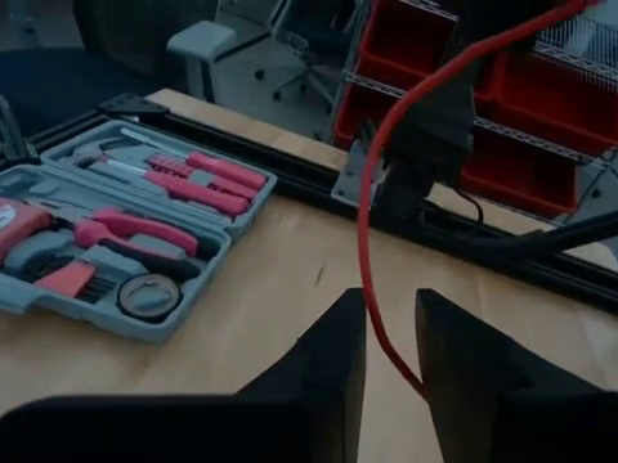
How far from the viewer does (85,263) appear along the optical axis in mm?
336

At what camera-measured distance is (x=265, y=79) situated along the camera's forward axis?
10.227 feet

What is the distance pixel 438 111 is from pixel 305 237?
19.0cm

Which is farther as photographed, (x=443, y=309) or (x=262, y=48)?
(x=262, y=48)

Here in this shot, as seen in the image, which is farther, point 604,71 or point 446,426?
point 604,71

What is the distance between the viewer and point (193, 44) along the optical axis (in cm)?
96.8

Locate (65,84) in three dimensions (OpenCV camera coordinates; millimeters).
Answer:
(-630, -383, 1150)

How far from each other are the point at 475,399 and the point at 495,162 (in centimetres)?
203.9

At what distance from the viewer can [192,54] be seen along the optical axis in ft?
3.108

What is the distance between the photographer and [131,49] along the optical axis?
134.3 centimetres

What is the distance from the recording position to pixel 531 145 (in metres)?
1.890

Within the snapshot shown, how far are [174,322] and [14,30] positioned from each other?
140.5cm

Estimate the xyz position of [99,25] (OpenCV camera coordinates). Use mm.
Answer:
(-631, -628, 1334)

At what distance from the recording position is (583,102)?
5.715ft

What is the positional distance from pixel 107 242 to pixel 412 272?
29.7cm

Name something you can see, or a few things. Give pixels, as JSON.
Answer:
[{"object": "thin red wire-like cord", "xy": [365, 216]}]

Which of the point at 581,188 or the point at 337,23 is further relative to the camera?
the point at 337,23

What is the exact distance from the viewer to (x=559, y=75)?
1.719 meters
